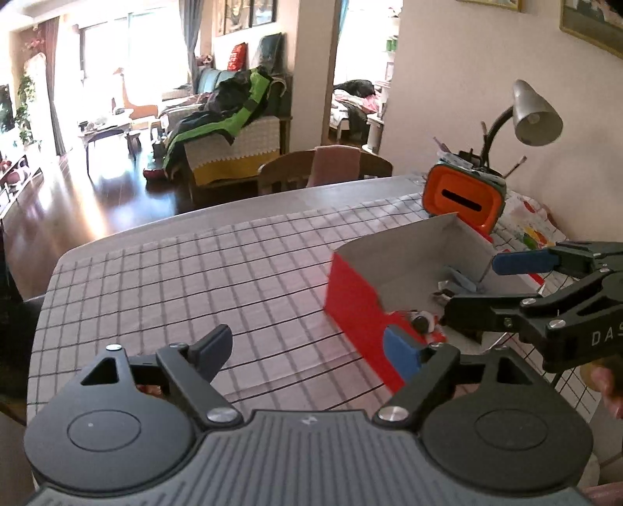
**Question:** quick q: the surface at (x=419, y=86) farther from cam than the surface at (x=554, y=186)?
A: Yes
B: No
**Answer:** A

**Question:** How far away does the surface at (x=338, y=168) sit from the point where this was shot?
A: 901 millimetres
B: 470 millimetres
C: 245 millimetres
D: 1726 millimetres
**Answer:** A

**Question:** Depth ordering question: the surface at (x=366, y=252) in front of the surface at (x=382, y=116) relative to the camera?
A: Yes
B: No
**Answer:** A

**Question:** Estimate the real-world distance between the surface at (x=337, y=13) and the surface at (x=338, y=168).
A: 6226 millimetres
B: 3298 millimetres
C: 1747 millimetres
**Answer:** C

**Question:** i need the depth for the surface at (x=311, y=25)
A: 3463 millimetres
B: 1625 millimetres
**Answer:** B

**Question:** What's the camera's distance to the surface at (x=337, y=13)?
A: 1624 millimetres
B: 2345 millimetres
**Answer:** A

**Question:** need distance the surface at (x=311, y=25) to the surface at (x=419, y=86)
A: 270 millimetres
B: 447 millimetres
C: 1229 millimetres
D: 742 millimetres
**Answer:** C

